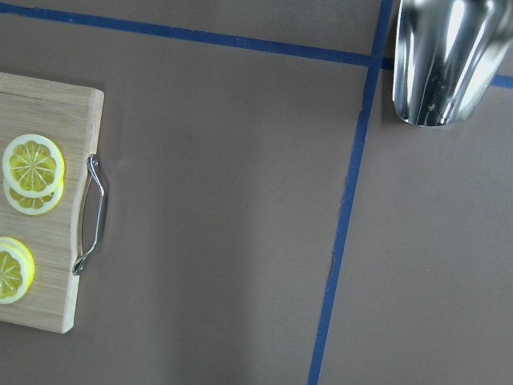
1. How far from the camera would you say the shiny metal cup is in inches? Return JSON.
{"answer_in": 12.3}
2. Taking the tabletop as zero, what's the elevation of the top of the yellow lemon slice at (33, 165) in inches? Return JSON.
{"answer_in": 0.9}
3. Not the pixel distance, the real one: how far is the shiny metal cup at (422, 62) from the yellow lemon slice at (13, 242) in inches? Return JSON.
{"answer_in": 16.1}
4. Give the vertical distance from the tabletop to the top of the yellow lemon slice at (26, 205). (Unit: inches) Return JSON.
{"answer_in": 0.8}
